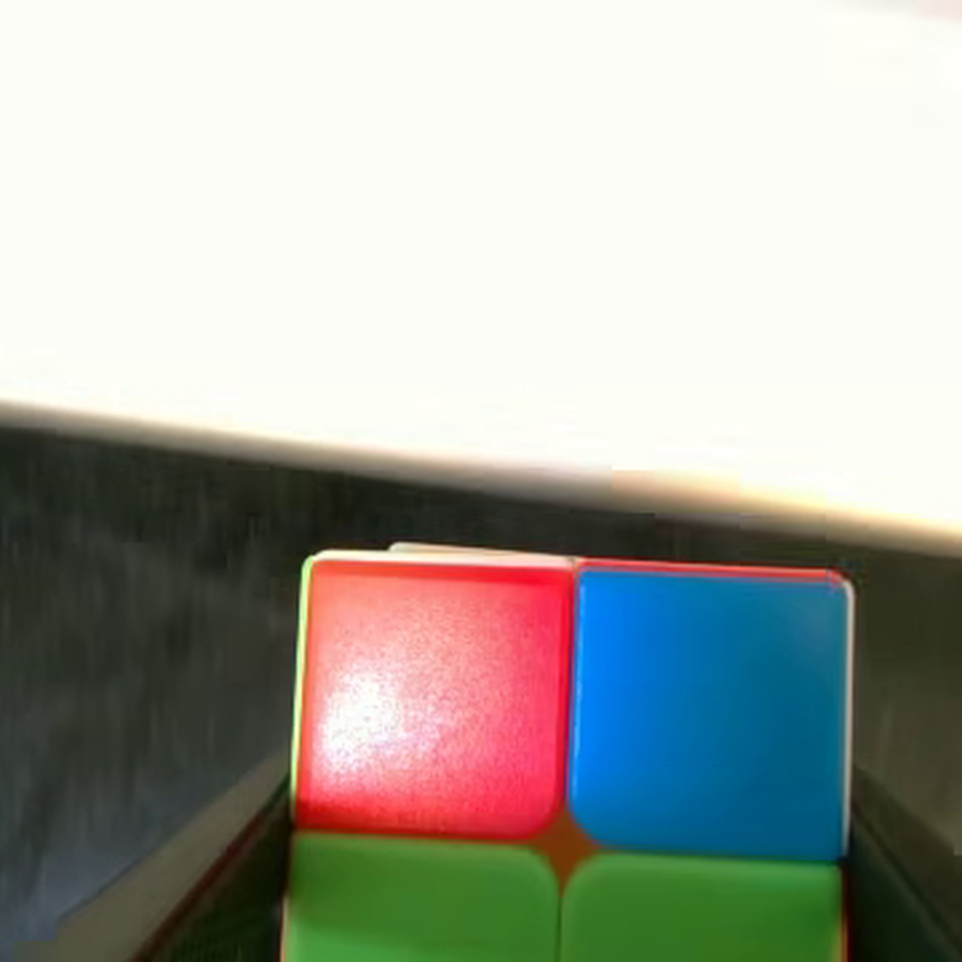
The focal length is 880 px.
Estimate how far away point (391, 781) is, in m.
0.078
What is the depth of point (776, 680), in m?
0.077
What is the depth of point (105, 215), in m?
0.203
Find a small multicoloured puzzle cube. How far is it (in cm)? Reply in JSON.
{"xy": [573, 778], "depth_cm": 7.6}
